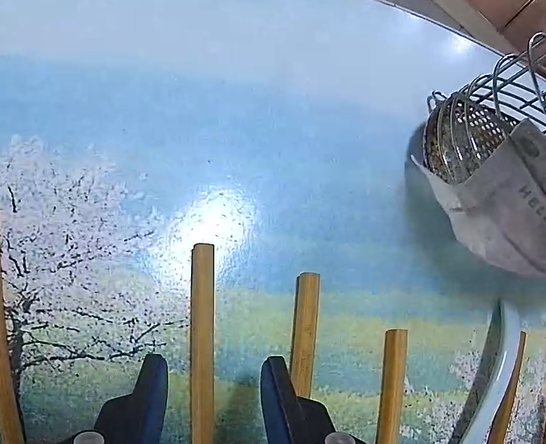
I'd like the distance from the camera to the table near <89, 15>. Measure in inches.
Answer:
around 6.2 in
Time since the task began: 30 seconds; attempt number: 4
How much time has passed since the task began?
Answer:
30 seconds have passed since the task began.
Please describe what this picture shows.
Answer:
The picture shows black gripper fingers and several light brown sticks in front of a glossy surface printed with a blossoming tree, with a metal wire basket, a crumpled pale item and a curved pale blue object on the right.
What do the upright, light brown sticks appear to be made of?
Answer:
Wood or bamboo
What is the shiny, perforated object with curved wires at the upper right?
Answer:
It appears to be a metal strainer or wire basket.
